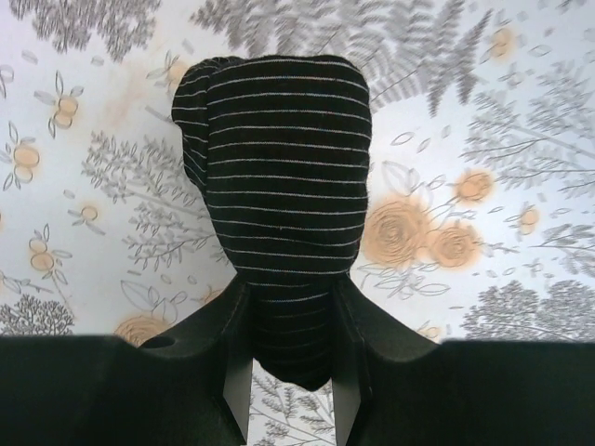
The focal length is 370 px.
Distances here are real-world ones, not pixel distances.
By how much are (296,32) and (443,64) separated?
0.274 feet

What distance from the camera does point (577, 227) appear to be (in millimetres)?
236

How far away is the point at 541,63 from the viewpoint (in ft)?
0.675

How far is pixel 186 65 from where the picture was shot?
0.191 metres

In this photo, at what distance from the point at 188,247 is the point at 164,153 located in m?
0.056

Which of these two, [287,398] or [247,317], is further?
[287,398]

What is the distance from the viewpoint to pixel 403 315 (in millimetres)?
242

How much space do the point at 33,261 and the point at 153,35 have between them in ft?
0.479

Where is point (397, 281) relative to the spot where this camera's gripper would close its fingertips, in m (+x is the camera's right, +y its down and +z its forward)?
(0.065, 0.016, 0.086)

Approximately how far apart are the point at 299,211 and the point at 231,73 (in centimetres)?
4.7

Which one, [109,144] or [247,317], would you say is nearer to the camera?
[247,317]

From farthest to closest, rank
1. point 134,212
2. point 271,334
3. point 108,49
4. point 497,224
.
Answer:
point 497,224, point 134,212, point 108,49, point 271,334

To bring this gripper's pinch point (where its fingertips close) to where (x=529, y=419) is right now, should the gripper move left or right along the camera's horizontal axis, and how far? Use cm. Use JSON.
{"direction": "right", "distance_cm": 2.1}

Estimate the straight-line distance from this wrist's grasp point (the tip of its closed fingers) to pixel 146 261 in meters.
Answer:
0.112

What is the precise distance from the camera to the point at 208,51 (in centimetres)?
19.0

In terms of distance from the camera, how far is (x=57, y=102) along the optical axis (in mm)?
190

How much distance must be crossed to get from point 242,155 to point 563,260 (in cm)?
23.8

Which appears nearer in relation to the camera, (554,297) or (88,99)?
(88,99)

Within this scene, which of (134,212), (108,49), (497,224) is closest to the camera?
(108,49)

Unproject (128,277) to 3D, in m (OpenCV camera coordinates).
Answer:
(-0.102, 0.030, 0.219)

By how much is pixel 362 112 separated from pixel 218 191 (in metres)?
0.052

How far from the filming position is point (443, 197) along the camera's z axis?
0.222 metres

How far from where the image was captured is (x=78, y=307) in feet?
0.726

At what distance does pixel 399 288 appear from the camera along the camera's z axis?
0.236 m

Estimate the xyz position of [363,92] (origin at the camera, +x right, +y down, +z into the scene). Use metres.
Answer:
(0.021, -0.043, 0.117)

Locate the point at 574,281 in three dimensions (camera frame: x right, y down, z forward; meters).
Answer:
(0.189, 0.037, 0.246)

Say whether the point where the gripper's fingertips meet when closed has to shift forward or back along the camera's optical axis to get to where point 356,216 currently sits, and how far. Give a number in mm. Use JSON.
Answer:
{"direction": "back", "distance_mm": 28}
